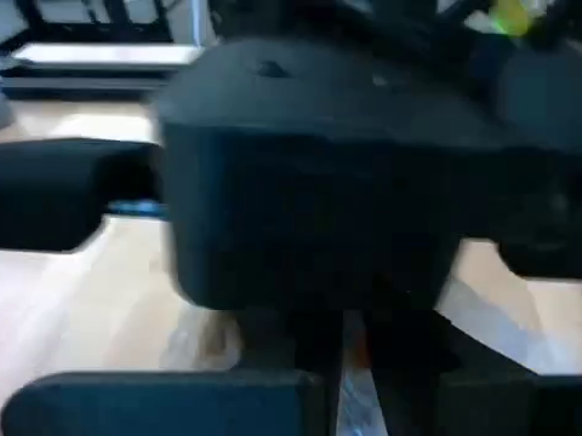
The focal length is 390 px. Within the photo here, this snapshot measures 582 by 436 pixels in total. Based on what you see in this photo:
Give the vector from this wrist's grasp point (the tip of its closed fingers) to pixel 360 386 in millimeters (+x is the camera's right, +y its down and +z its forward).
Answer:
(22, 75, 109)

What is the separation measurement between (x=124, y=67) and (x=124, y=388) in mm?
605

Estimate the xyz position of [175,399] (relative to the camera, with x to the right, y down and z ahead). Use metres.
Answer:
(-0.010, 0.016, 0.035)

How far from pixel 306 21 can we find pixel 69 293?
277mm

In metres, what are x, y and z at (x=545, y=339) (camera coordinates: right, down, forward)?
(0.162, 0.078, 0.237)

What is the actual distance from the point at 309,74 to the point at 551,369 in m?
0.251

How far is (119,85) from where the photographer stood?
513mm

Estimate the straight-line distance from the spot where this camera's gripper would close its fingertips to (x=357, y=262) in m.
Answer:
0.051

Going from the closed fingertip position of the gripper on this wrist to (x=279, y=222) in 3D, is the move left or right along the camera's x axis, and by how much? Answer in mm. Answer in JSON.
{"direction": "left", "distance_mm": 19}

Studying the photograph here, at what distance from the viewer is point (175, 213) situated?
0.191ft

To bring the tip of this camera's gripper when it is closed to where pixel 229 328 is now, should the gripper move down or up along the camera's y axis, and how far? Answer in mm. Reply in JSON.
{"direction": "down", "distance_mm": 53}

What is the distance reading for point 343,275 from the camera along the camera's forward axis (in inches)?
2.39

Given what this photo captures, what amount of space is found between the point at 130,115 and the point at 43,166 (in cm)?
40.9

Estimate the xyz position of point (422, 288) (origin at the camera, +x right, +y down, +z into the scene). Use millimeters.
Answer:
(22, 12, 63)

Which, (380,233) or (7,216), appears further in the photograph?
(7,216)

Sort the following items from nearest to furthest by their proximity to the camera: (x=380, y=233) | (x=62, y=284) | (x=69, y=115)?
(x=380, y=233) < (x=62, y=284) < (x=69, y=115)

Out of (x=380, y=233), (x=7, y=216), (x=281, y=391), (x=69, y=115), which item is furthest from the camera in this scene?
(x=69, y=115)

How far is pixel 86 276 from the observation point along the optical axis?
11.94 inches

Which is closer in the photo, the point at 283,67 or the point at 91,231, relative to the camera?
the point at 283,67

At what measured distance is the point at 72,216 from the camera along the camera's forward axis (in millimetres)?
106

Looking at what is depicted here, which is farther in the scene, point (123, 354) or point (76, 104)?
point (76, 104)

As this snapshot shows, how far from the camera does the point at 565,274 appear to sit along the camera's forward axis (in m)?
0.108

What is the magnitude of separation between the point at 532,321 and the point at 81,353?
29.4 cm

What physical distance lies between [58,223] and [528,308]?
10.78 inches

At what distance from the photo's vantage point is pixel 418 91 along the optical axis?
0.193 ft

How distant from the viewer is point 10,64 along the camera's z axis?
57.0cm

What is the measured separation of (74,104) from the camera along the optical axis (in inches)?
20.10
